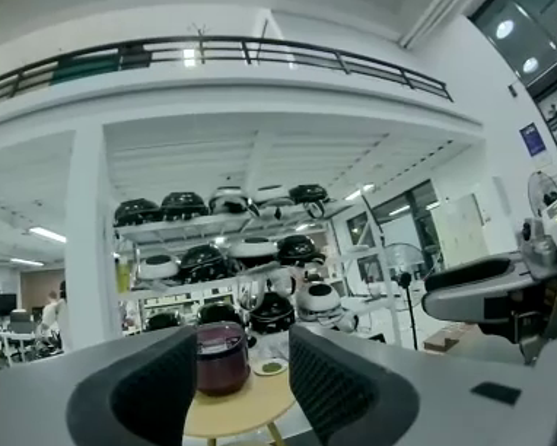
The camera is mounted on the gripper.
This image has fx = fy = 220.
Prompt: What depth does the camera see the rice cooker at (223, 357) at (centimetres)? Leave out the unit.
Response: 66.9

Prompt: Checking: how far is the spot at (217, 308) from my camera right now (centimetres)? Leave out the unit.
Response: 142.7

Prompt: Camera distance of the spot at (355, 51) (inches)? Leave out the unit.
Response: 118.6

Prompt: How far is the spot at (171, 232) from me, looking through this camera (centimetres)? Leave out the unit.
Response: 157.9

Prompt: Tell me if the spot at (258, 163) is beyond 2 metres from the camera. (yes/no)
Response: yes

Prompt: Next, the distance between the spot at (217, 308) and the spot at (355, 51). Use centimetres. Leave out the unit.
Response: 408.1

